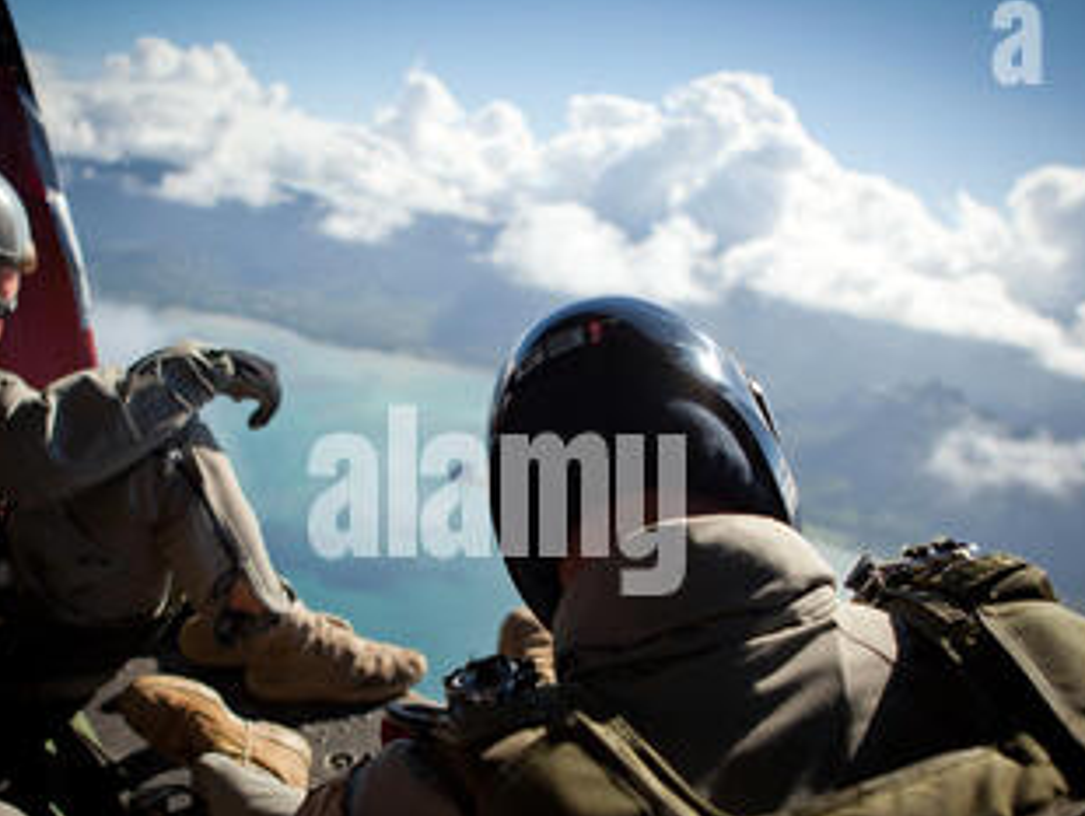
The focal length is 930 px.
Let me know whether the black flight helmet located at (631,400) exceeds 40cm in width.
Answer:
no
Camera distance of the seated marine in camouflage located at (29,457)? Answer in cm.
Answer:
Somewhere near 132.1cm.
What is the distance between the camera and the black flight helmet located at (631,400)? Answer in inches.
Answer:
Its depth is about 35.6in.
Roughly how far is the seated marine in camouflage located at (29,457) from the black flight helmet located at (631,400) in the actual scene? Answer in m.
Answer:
Somewhere around 0.900m.
